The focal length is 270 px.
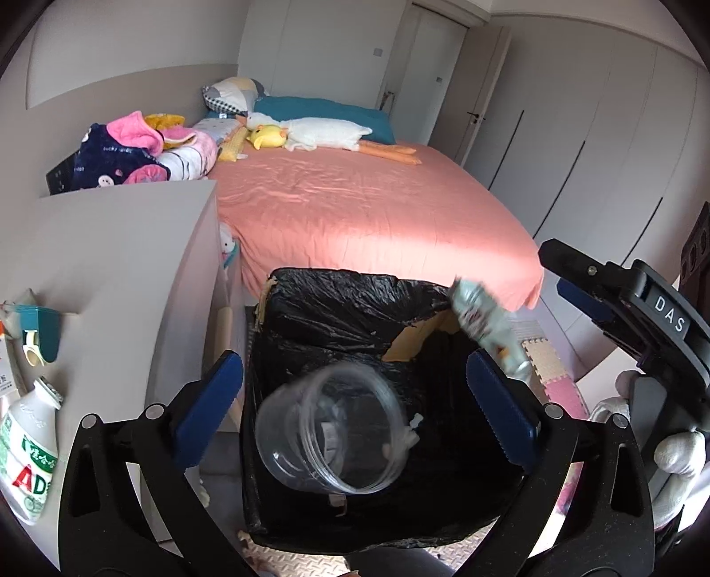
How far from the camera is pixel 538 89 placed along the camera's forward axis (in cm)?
153.4

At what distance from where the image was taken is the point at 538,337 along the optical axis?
56.29 inches

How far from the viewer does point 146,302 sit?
0.21m

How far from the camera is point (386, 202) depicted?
111.0 cm

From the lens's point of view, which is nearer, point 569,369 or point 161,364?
point 161,364

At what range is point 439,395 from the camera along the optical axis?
1.491 feet

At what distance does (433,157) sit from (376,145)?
0.51 metres

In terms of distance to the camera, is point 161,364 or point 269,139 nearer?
point 161,364

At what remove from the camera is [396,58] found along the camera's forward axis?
9.680 feet

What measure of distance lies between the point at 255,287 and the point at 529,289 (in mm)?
1332

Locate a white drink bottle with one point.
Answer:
(29, 448)

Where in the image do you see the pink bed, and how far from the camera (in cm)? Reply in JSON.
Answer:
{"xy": [377, 209], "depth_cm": 104.6}

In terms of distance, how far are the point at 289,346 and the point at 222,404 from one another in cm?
37.4

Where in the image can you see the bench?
[111,249]

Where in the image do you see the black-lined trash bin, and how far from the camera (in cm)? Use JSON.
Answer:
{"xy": [337, 306], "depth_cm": 44.6}

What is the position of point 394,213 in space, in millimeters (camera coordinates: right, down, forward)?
(152, -274, 1057)

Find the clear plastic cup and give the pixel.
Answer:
[331, 428]

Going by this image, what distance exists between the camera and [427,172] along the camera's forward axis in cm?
152.1

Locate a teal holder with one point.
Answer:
(42,331)

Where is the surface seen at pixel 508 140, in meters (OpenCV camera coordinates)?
(1.412, -1.328, 2.007)

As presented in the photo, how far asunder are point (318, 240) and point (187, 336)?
24.95 inches

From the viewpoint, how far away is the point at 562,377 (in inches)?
48.13

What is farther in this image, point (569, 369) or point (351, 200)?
point (569, 369)
